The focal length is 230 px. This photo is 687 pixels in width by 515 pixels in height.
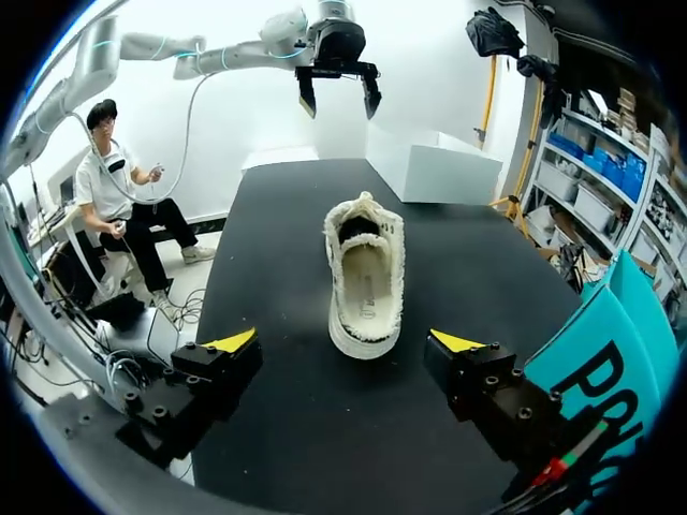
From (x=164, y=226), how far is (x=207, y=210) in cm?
45.7

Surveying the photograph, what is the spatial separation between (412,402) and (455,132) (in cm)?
199.2

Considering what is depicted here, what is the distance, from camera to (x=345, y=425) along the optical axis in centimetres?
16.4

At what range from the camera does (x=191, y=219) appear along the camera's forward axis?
1.54 meters

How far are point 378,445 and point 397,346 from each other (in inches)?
4.48

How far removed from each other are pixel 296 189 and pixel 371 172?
0.25m

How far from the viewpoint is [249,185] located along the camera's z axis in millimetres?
560

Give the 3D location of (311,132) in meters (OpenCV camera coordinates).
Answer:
(-0.232, -0.841, 1.374)

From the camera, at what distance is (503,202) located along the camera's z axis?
1.71 m

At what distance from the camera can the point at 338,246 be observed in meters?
0.24

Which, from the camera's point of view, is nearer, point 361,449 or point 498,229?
point 361,449

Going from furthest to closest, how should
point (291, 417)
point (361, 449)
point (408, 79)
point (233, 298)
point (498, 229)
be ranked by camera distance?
point (408, 79) > point (498, 229) > point (233, 298) > point (291, 417) > point (361, 449)

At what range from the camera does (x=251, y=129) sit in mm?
1255

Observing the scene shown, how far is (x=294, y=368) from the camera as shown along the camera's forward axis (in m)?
0.21

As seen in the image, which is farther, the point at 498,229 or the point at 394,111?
the point at 394,111

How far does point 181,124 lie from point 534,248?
194.2 cm

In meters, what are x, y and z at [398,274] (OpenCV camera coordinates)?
(0.055, 0.020, 0.232)

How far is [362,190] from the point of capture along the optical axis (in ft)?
1.77

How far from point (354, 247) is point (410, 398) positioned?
0.18 metres

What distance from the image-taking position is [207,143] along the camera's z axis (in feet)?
4.01

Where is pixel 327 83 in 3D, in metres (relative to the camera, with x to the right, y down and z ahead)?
(-0.116, -1.121, 1.156)

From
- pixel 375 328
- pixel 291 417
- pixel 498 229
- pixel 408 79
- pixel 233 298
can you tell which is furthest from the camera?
pixel 408 79

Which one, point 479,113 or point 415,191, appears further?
point 479,113
